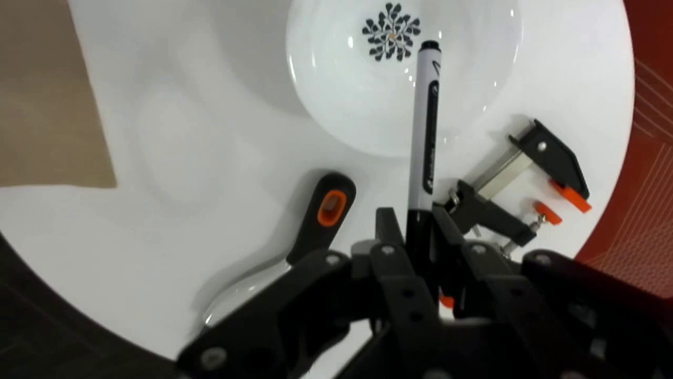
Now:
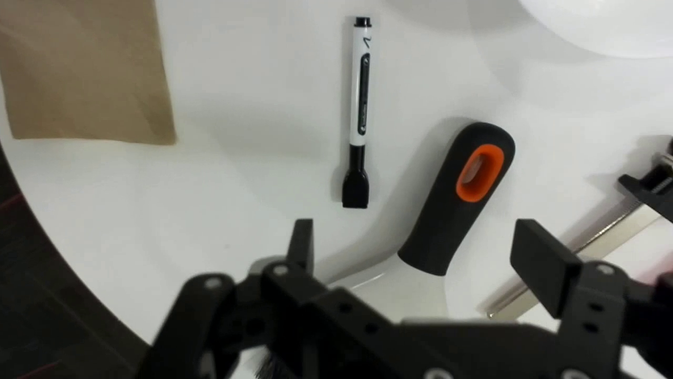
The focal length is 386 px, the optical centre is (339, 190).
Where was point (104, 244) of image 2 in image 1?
[64, 257]
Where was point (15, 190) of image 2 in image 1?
out of view
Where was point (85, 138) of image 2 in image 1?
[46, 185]
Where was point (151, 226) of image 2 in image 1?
[101, 243]
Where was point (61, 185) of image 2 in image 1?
[27, 217]
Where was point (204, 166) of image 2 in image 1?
[140, 202]
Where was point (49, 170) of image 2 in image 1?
[17, 207]
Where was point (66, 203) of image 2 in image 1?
[32, 230]
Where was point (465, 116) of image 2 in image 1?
[323, 167]
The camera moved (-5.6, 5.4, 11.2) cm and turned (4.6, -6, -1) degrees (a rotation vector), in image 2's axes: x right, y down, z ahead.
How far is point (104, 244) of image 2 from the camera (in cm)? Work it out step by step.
In image 1: (64, 257)
Lens distortion: small
Corrected for the turn = (64, 257) rotated by (-4.6, 6, 1) degrees = (116, 280)
Shift in y = 280 - 244 = 36 px
Pixels from centre = 280 - 190 = 90 px
Depth = (focal length * move down - pixels from centre * move ahead) / shift = (386 * 5.4 - 90 * 11.2) / 36 = (2084.4 - 1008) / 36 = 1076.4 / 36 = 29.9 cm
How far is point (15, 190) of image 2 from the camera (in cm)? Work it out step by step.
In image 1: out of view, so can't triangulate
Depth by eye: about 106.7 cm
